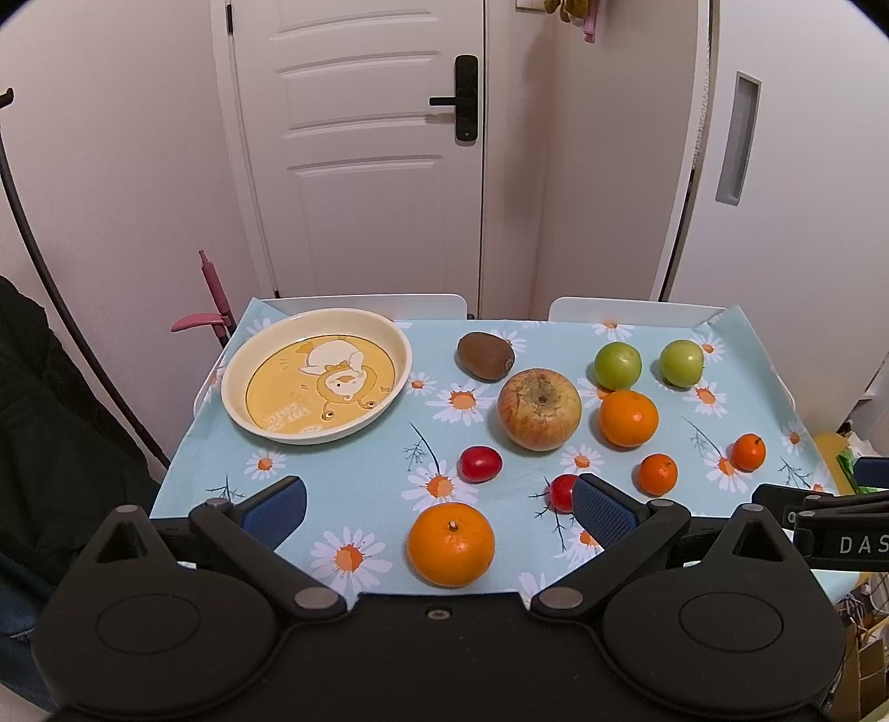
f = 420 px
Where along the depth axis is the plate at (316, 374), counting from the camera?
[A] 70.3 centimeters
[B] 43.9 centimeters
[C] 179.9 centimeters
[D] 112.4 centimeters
[B] 43.9 centimeters
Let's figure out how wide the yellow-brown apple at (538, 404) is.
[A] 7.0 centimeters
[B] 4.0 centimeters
[A] 7.0 centimeters
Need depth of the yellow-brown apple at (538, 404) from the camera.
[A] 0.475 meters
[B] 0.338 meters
[B] 0.338 meters
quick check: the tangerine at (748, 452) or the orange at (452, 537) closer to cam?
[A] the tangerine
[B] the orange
[B] the orange
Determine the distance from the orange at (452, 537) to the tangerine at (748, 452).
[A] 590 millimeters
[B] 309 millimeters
[B] 309 millimeters
